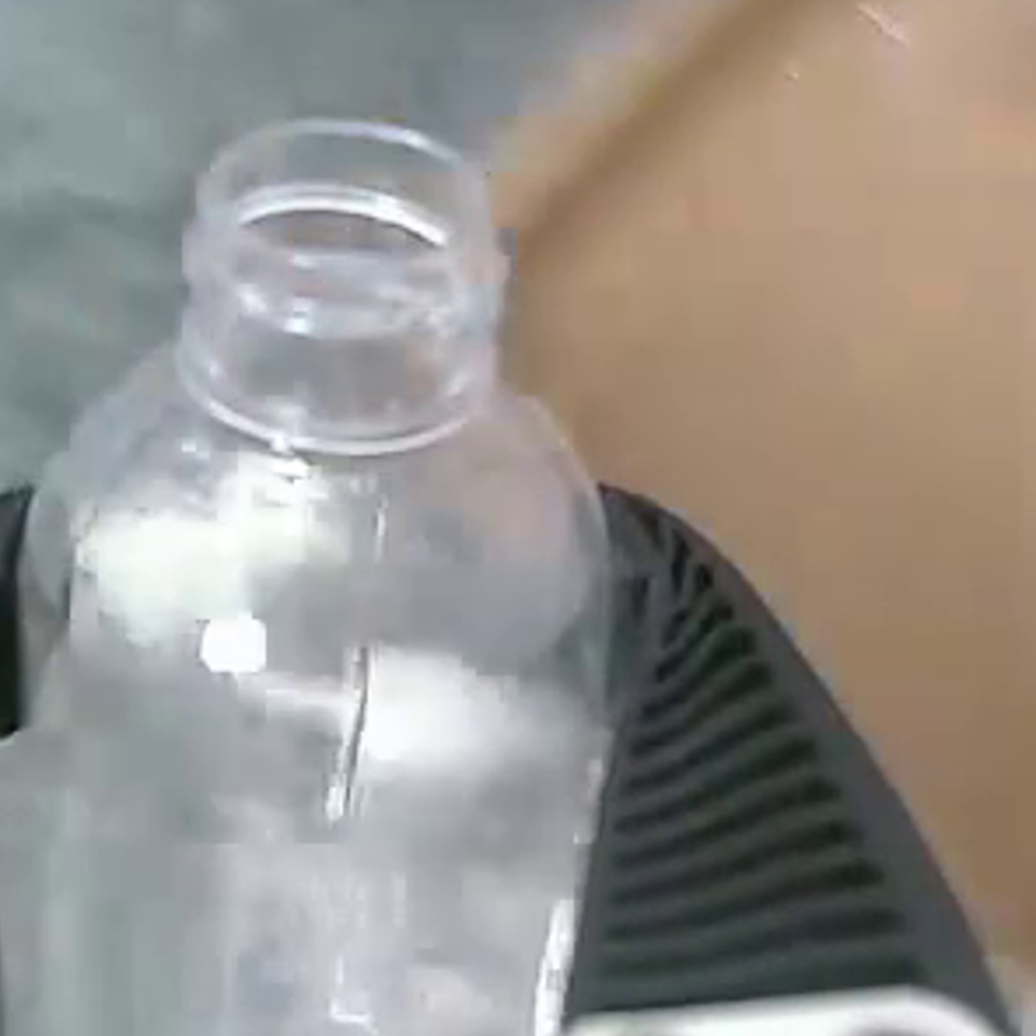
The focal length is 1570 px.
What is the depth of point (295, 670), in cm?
12.2
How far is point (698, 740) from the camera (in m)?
0.102
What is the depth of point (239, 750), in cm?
12.3
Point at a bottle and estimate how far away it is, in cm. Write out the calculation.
Location: (306, 757)
Edge pixels: (26, 623), (607, 623)
Apparent size = 607 - 26 = 581 px
True size ≈ 4.6 cm
Distance = focal length * true size / apparent size = 1570 * 4.6 / 581 = 12.4 cm
